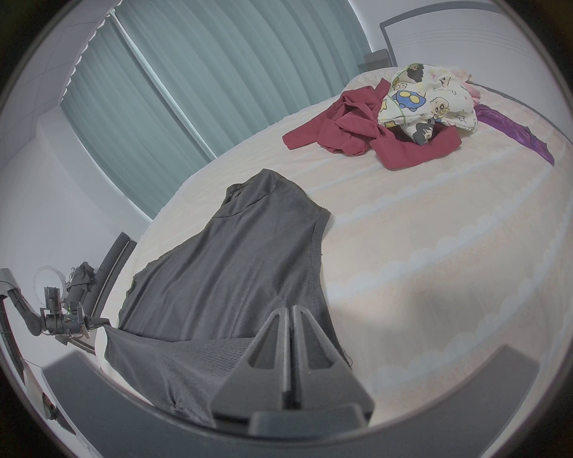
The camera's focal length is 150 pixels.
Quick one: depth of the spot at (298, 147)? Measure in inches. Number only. 15.3
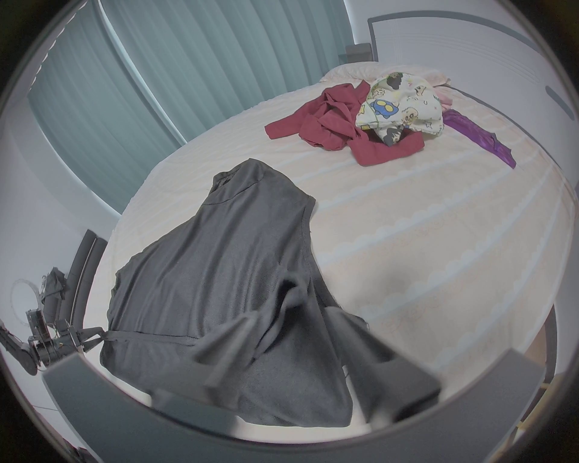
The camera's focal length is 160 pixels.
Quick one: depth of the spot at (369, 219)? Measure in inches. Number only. 7.5
